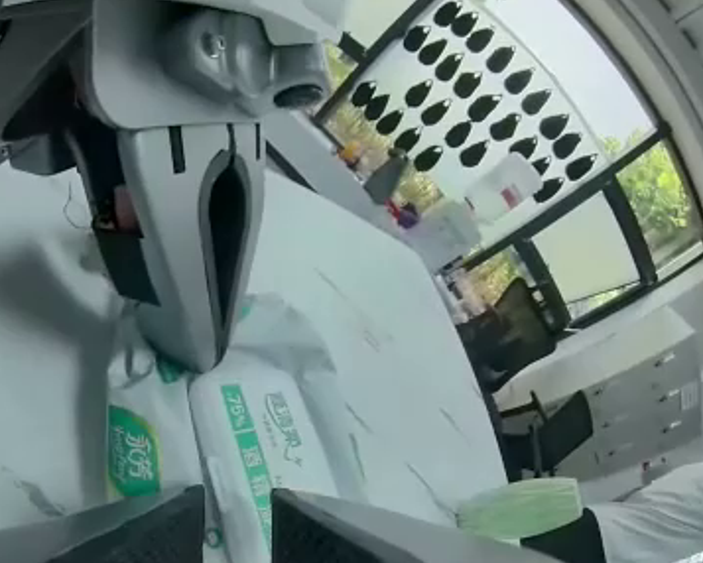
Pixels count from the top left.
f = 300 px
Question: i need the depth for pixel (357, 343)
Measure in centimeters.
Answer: 29.6 centimeters

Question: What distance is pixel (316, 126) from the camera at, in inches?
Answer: 97.2 inches

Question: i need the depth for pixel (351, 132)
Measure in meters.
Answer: 2.521 meters

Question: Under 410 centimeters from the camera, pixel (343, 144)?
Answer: Yep

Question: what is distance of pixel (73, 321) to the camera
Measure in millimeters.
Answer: 97 millimeters

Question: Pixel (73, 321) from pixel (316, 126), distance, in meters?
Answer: 2.711 meters

